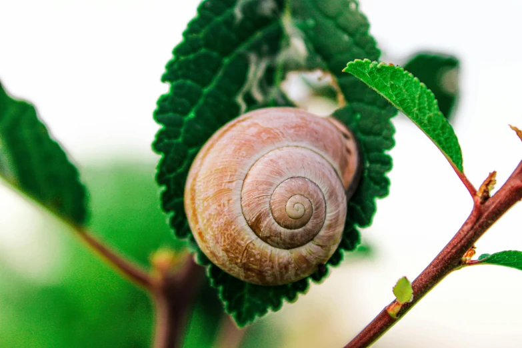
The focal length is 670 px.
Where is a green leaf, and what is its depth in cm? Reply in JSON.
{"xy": [411, 103], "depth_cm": 6.9}
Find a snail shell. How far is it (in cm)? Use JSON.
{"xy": [273, 194], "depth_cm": 8.1}
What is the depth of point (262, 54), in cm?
9.2
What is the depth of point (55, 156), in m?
0.101
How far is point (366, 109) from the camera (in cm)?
8.4
